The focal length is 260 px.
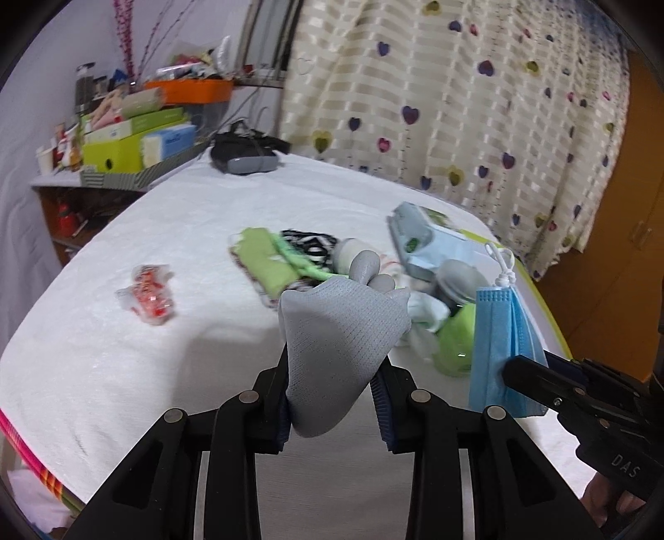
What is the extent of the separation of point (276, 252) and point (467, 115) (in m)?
0.806

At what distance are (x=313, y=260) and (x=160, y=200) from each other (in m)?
0.288

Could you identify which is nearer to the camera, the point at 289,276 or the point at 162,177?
the point at 289,276

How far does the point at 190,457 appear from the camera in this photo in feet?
0.184

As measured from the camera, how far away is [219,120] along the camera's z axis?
27.25 inches

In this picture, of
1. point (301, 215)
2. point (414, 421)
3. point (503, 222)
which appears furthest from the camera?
point (503, 222)

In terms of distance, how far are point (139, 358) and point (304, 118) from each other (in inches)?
27.60

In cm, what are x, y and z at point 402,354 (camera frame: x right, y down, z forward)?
(6.7, 6.9, 22.9)

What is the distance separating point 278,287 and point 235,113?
2.670ft

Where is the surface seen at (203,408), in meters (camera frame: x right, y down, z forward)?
(-0.092, 0.090, 0.150)

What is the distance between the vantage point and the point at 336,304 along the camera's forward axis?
0.097 metres

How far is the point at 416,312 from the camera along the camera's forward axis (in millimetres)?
215

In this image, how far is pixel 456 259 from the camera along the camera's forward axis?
29.8 cm

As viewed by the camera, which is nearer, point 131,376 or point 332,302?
point 332,302

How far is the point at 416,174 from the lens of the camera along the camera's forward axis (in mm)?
758

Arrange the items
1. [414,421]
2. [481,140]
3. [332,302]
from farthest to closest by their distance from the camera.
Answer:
1. [481,140]
2. [332,302]
3. [414,421]

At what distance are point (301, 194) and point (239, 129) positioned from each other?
201 mm

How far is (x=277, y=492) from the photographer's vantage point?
0.120m

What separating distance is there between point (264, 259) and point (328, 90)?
0.643 meters

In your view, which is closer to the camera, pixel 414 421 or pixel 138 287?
pixel 414 421

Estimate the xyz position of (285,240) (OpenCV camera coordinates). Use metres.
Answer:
(-0.048, -0.043, 0.263)

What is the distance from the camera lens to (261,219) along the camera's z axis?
13.60 inches

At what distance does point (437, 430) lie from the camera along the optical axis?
2.38 inches
